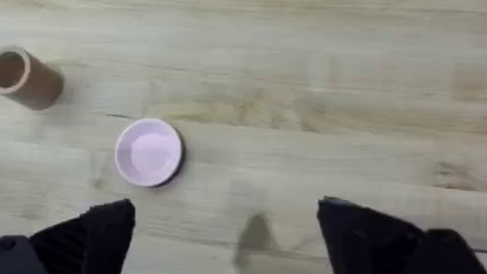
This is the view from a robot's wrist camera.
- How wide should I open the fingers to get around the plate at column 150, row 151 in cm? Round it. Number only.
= 8
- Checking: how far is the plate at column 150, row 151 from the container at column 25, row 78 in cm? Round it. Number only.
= 16
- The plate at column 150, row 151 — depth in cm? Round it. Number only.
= 46
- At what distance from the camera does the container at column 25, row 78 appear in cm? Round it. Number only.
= 45
